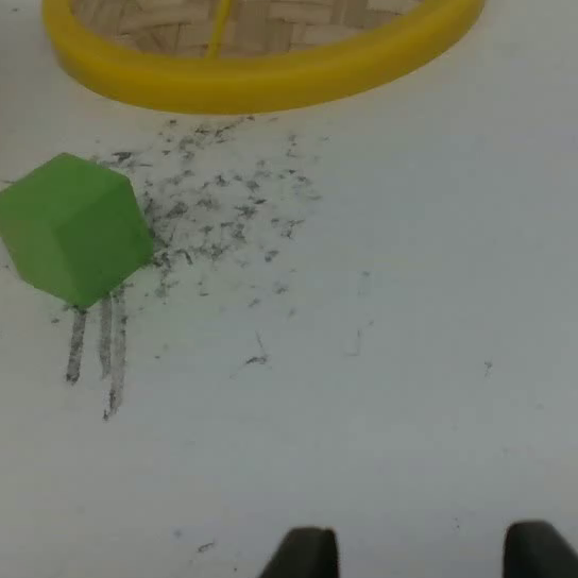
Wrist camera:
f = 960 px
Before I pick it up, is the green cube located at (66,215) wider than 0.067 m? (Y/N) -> N.
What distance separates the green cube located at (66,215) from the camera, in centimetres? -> That's 28.2 cm.
